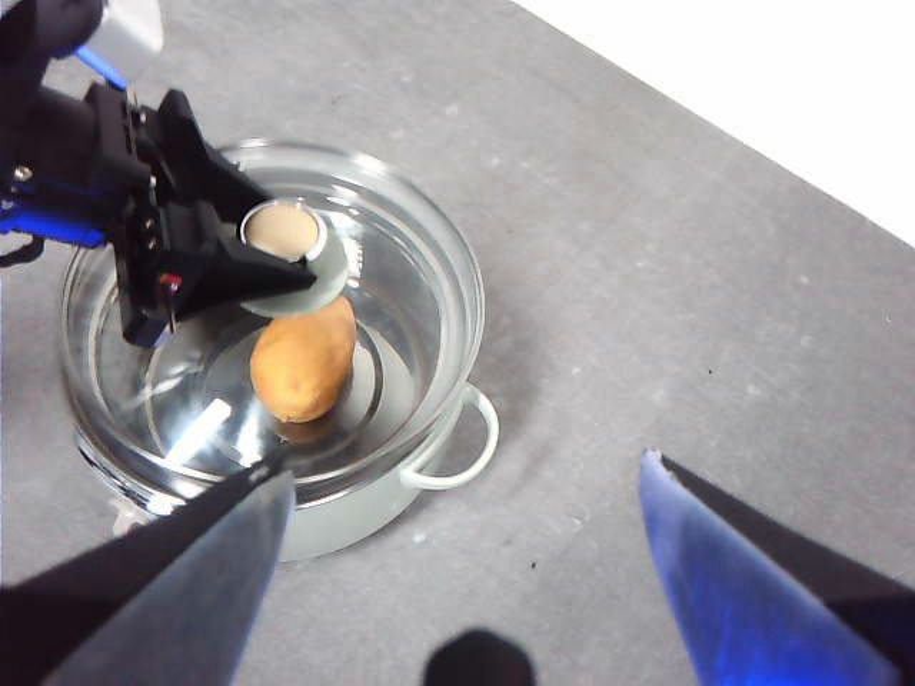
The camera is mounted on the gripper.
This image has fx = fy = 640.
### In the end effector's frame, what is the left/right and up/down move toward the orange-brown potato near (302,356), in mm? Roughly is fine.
106 left, 86 down

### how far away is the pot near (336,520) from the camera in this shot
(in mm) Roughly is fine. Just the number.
375

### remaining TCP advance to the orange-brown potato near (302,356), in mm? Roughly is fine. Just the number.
266

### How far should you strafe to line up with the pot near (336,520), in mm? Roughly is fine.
76 left

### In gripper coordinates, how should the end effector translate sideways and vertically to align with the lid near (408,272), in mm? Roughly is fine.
40 left, 42 down

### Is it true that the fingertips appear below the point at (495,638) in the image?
no

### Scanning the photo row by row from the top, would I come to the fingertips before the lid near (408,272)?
no

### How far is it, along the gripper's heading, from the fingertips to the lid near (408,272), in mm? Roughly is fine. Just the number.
308

